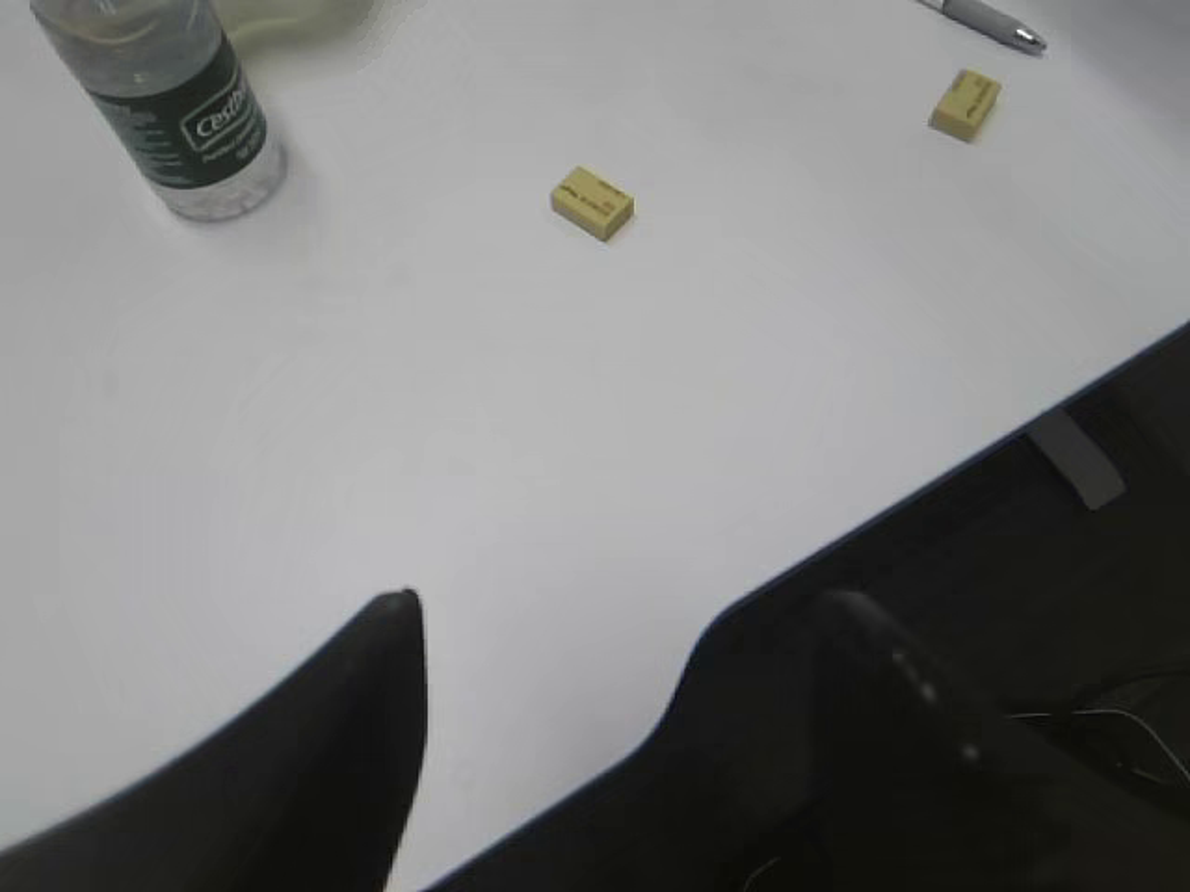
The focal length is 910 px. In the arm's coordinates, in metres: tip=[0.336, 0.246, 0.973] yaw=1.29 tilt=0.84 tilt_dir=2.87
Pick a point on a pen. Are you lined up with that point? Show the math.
Pen: pixel (1006, 28)
Where the gripper would land if lowered vertically: (609, 859)
Offset right in the picture ≈ 0.193 m
Offset up in the picture ≈ 0.353 m
Picture right, in the arm's axes = (cos(yaw), sin(yaw)) = (cos(1.29), sin(1.29)) = (0.277, 0.961)
Picture up, in the arm's axes = (-sin(yaw), cos(yaw)) = (-0.961, 0.277)
Move = offset right × picture right + offset up × picture up = 0.193 × (0.277, 0.961) + 0.353 × (-0.961, 0.277) = (-0.286, 0.283) m
Target = tip + move = (0.336, 0.246) + (-0.286, 0.283) = (0.050, 0.529) m
Length of the move = √((-0.286)² + 0.283²) = 0.402 m
Lined up (within 0.02 m)? 0.402 ≥ 0.02, so no
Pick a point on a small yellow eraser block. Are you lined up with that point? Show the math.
Small yellow eraser block: pixel (584, 199)
Where the gripper would land if lowered vertically: (609, 859)
Offset right in the picture ≈ -0.012 m
Offset up in the picture ≈ 0.243 m
Picture right, in the arm's axes = (cos(yaw), sin(yaw)) = (cos(1.29), sin(1.29)) = (0.277, 0.961)
Picture up, in the arm's axes = (-sin(yaw), cos(yaw)) = (-0.961, 0.277)
Move = offset right × picture right + offset up × picture up = -0.012 × (0.277, 0.961) + 0.243 × (-0.961, 0.277) = (-0.237, 0.056) m
Target = tip + move = (0.336, 0.246) + (-0.237, 0.056) = (0.099, 0.302) m
Length of the move = √((-0.237)² + 0.056²) = 0.244 m
Lined up (within 0.02 m)? 0.244 ≥ 0.02, so no
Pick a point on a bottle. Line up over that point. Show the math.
Bottle: pixel (155, 64)
Where the gripper would land if lowered vertically: (609, 859)
Offset right in the picture ≈ -0.168 m
Offset up in the picture ≈ 0.244 m
Picture right, in the arm's axes = (cos(yaw), sin(yaw)) = (cos(1.29), sin(1.29)) = (0.277, 0.961)
Picture up, in the arm's axes = (-sin(yaw), cos(yaw)) = (-0.961, 0.277)
Move = offset right × picture right + offset up × picture up = -0.168 × (0.277, 0.961) + 0.244 × (-0.961, 0.277) = (-0.281, -0.094) m
Target = tip + move = (0.336, 0.246) + (-0.281, -0.094) = (0.055, 0.152) m
Length of the move = √((-0.281)² + (-0.094)²) = 0.296 m
Lined up before the move (within 0.02 m)? 0.296 ≥ 0.02, so no
